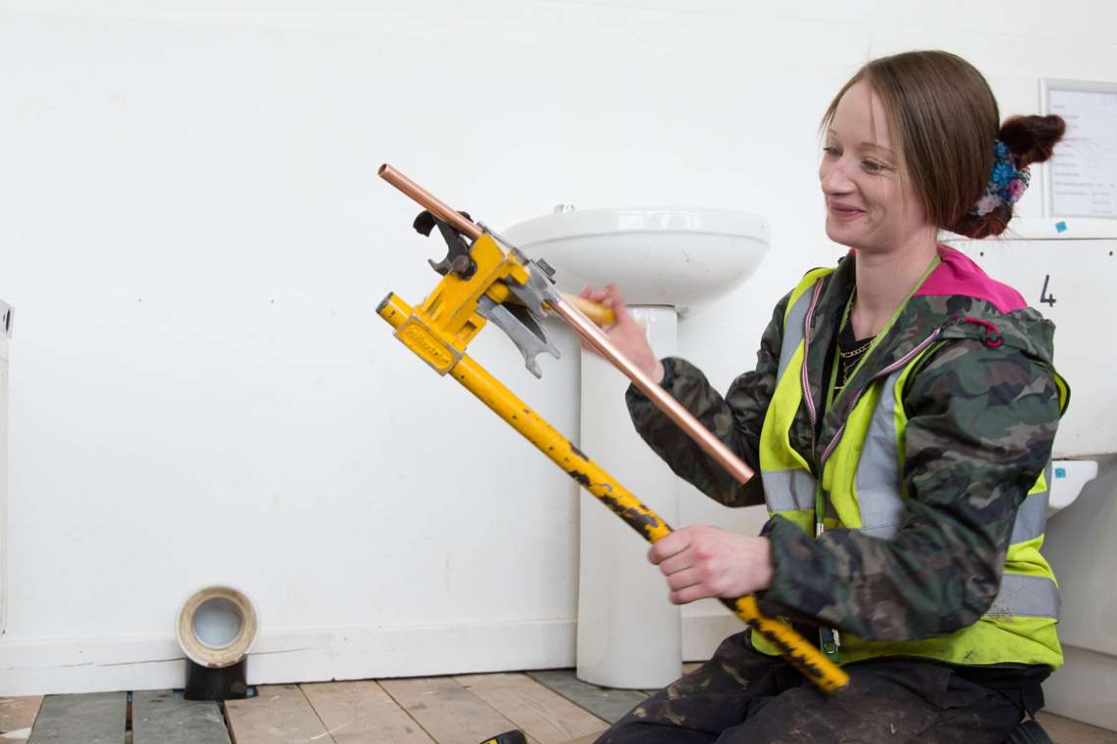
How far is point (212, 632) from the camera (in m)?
2.330
